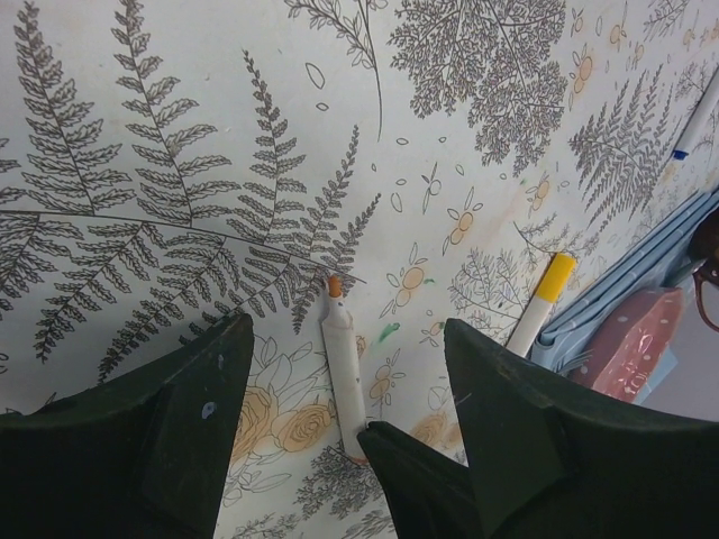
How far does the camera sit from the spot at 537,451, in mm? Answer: Approximately 75 mm.
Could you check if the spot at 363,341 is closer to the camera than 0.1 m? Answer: no
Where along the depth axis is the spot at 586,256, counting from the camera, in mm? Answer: 308 mm, roughly.
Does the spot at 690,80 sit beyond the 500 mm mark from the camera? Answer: no
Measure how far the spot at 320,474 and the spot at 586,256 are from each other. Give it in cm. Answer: They're about 23.1 cm apart.
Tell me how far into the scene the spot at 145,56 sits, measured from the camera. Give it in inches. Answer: Roughly 4.0 in.
